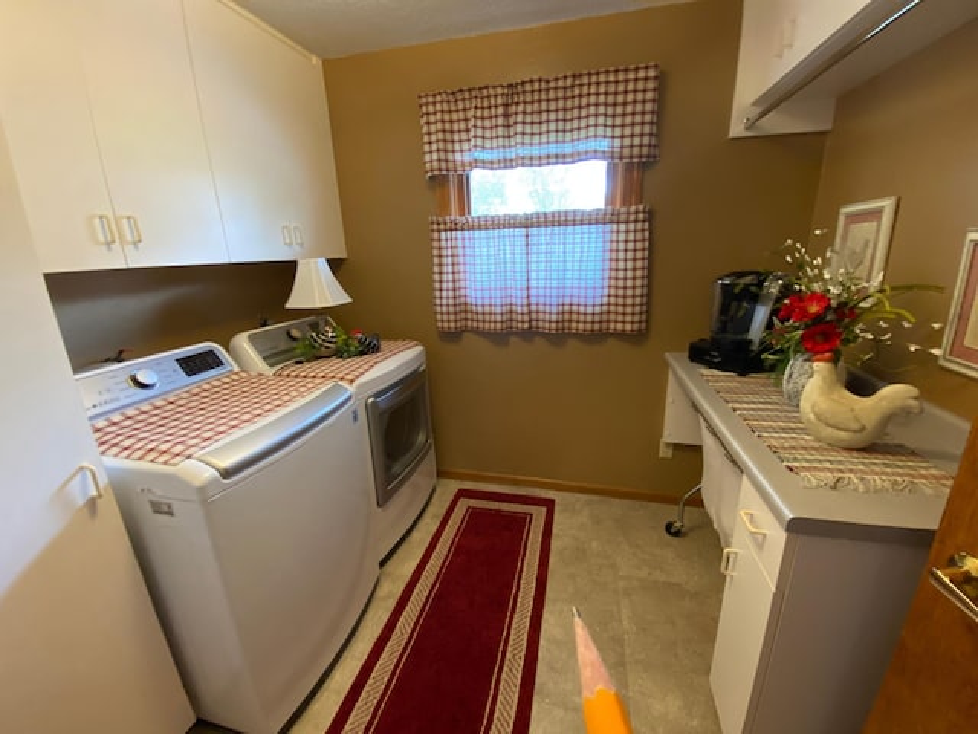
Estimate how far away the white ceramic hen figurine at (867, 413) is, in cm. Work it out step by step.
Opposite edges: (808, 379), (918, 412)
True span ~ 28.7 cm
Apparent span = sqrt((918 - 808)**2 + (412 - 379)**2) = 115 px
Focal length ~ 410 px
Depth = focal length * true span / apparent span = 410 * 28.7 / 115 = 102.3 cm
